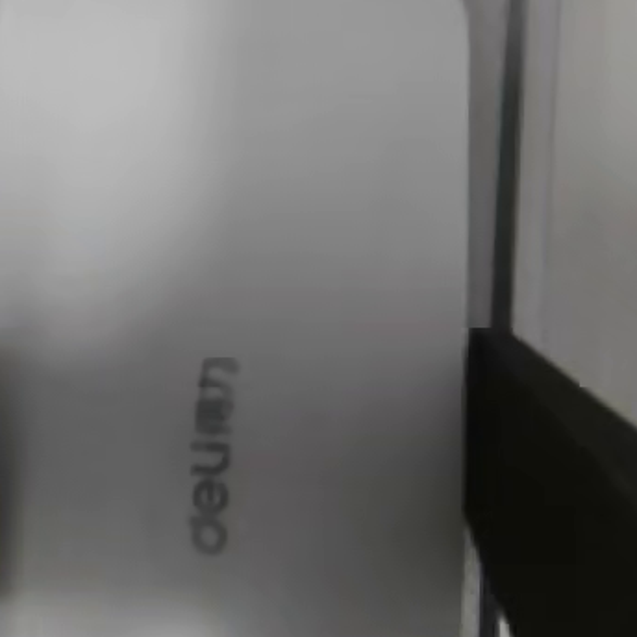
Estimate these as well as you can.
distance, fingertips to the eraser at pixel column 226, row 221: 1.0 inches
